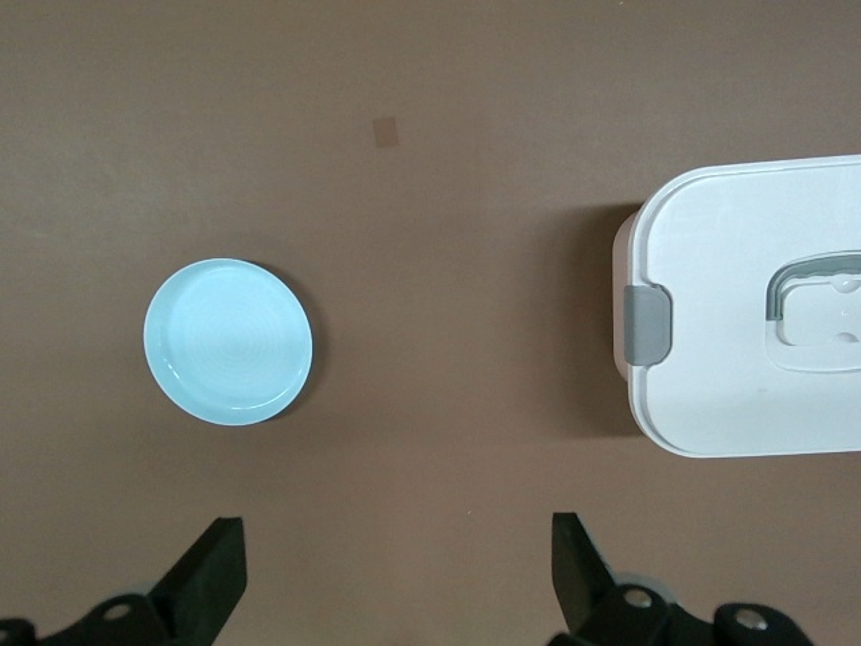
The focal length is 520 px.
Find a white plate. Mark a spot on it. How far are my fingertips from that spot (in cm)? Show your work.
Where the fingertips would meet: at (402, 526), depth ≈ 16.4 cm
White plate: at (225, 326), depth ≈ 57.7 cm
Forward = object depth − fingertip depth = 57.7 − 16.4 = 41.3 cm
Right of the fingertips ≈ -22.2 cm
Down from the fingertips ≈ -6.5 cm
Distance = √(forward² + right² + down²) = √(41.3² + (-22.2)² + (-6.5)²) = 47.3 cm
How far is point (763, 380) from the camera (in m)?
0.42
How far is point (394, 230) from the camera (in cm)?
55.7
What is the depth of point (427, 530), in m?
0.61
